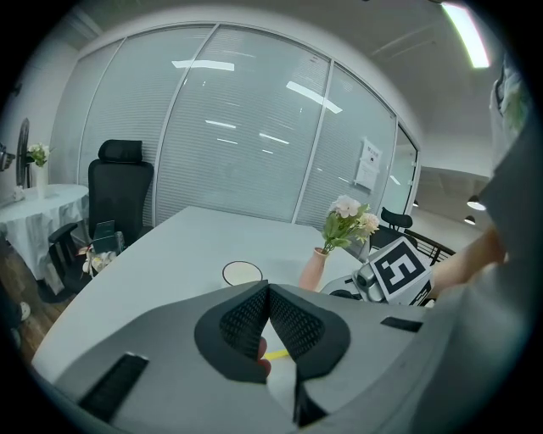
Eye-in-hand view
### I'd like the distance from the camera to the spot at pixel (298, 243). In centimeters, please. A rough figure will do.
It's about 67 cm away.

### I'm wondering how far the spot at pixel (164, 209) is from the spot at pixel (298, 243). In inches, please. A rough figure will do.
About 39 in apart.

